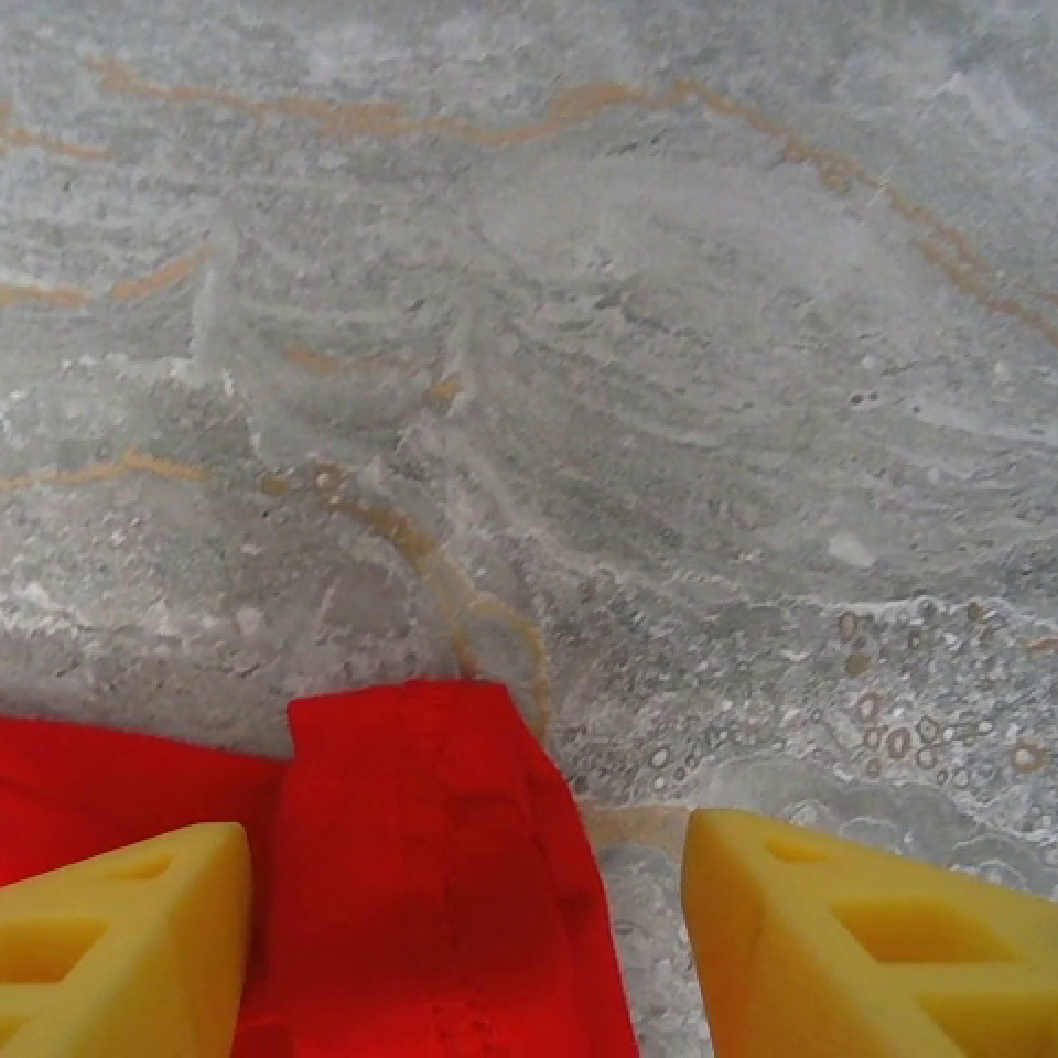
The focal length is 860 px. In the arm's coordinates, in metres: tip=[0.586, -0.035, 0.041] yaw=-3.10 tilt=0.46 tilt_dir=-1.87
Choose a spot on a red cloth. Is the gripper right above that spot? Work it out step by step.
Red cloth: at (433, 902)
Where the gripper would land: (465, 853)
Error right in the picture ≈ -0.004 m
Error up in the picture ≈ -0.005 m
Picture right, in the arm's axes = (cos(yaw), sin(yaw)) = (cos(-3.10), sin(-3.10)) = (-0.999, -0.042)
Picture up, in the arm's axes = (-sin(yaw), cos(yaw)) = (0.042, -0.999)
Move = error right × picture right + error up × picture up = -0.004 × (-0.999, -0.042) + (-0.005) × (0.042, -0.999) = (0.004, 0.005) m
Goal = tip + move = (0.586, -0.035) + (0.004, 0.005) = (0.590, -0.030) m
Length of the move = √(0.004² + 0.005²) = 0.006 m
Lined up (within 0.02 m)? 0.006 < 0.02, so yes
